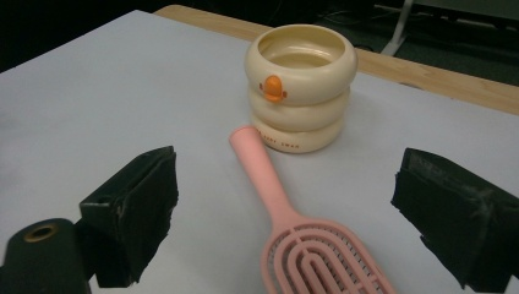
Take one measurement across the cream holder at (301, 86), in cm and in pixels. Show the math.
True size ~ 12.8 cm
Edges: (301, 25), (301, 152)
Size in pixels = 152 - 25 = 127 px
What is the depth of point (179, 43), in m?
0.45
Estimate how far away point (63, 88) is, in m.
0.38
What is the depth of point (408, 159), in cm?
8.7
